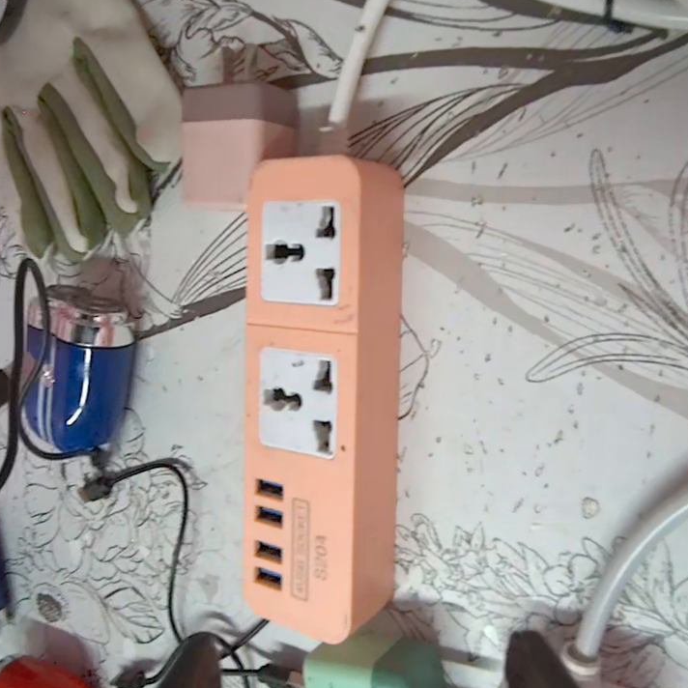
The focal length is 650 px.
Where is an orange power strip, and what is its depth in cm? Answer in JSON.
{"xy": [323, 202], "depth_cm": 22.4}
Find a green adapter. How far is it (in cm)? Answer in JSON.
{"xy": [374, 677], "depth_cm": 22.6}
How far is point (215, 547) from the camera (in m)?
0.298
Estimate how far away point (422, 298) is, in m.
0.239
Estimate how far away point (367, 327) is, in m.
0.224
